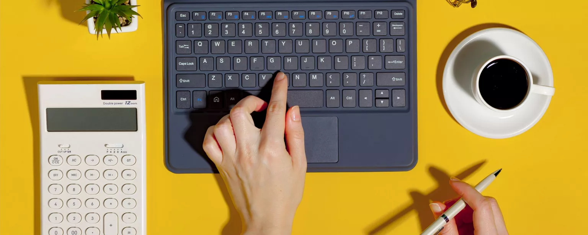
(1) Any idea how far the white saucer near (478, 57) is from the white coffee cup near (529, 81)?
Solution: 2.6 in
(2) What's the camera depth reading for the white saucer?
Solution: 19.1 in
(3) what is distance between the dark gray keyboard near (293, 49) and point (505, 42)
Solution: 10.1 in
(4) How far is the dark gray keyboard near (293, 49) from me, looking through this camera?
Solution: 18.6 in
